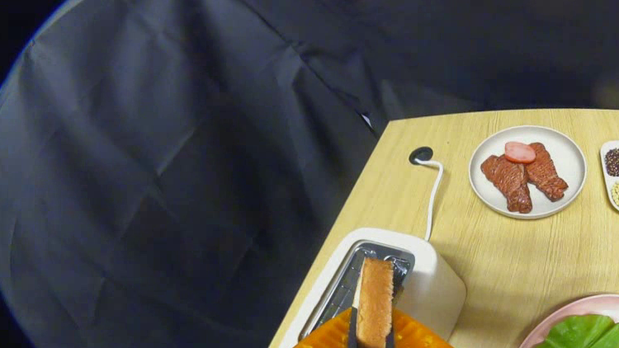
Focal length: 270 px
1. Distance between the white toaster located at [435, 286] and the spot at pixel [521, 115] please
0.509 m
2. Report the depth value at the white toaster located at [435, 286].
0.205 m
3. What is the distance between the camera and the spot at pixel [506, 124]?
0.462 m
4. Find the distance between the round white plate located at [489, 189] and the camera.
0.384 m
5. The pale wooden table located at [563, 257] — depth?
0.226 m
